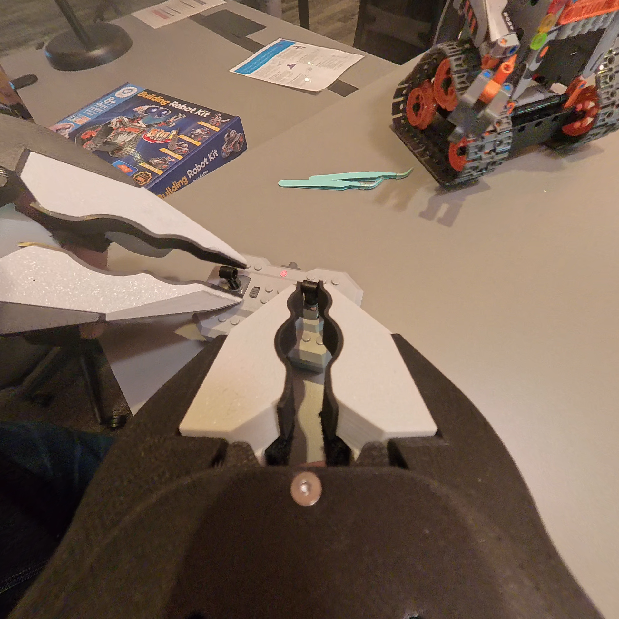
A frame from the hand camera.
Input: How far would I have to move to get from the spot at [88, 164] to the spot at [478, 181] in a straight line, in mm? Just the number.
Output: 290
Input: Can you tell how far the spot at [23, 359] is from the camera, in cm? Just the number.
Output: 67.9
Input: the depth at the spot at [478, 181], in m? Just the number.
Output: 0.239
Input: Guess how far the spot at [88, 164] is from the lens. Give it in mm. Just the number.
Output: 122
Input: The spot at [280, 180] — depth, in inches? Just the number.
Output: 10.4
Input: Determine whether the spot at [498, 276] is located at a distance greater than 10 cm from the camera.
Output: Yes.
